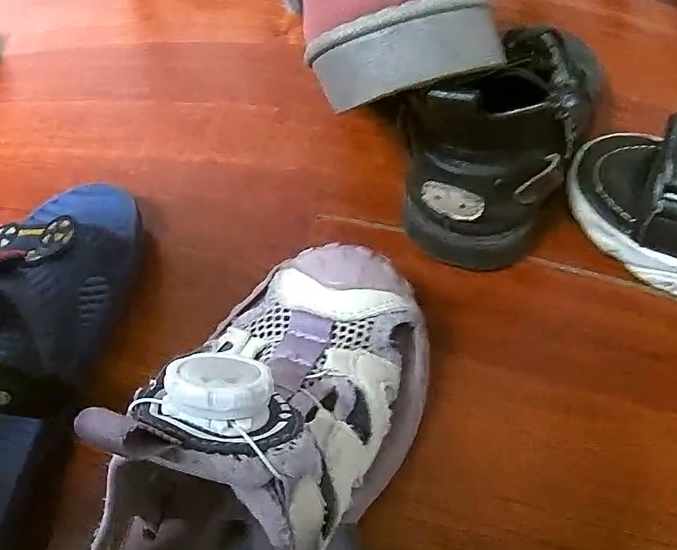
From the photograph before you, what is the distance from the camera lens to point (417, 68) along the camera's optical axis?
179mm

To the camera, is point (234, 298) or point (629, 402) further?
point (234, 298)

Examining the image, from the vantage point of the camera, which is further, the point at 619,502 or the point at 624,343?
the point at 624,343

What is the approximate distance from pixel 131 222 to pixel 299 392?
0.478 ft

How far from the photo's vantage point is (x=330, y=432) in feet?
0.50

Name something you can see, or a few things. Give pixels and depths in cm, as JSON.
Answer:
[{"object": "lilac sneaker", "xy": [276, 414], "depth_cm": 13.4}, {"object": "black shoe", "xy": [482, 167], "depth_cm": 22.1}]

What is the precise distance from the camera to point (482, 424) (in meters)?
0.22

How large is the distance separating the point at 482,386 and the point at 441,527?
58mm

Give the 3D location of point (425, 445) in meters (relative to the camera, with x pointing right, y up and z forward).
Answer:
(0.033, -0.062, 0.219)

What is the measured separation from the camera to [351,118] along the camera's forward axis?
12.58 inches

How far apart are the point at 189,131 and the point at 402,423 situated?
20.8 cm

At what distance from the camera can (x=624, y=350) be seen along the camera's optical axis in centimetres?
23.3

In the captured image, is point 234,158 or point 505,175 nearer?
point 505,175

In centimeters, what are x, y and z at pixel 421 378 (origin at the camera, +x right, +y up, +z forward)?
(2.9, -3.6, 21.1)

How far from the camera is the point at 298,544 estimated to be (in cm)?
12.2

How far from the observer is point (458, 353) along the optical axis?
23.9 cm

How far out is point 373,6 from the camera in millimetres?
175

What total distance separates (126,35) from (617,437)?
397mm
